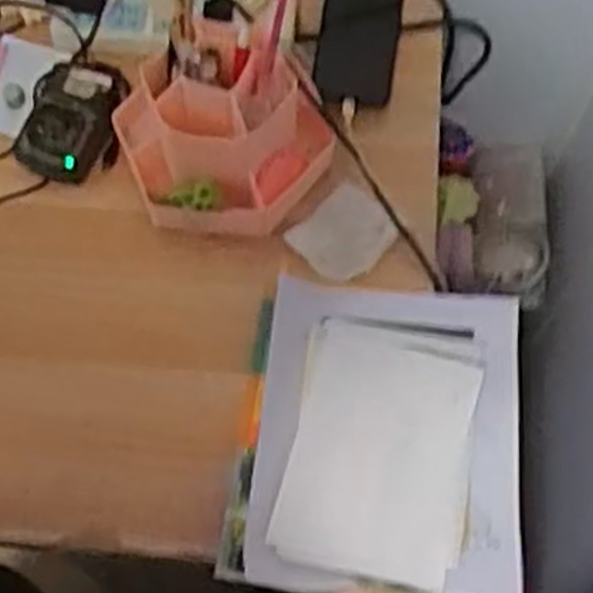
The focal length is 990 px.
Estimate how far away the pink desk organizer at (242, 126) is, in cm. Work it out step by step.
Endpoints: (115, 130), (331, 132)
True size ≈ 18.5 cm
Size in pixels = sqrt((331 - 115)^2 + (132 - 130)^2) = 216 px
Distance from the camera = focal length * true size / size in pixels = 990 * 18.5 / 216 = 84.8 cm
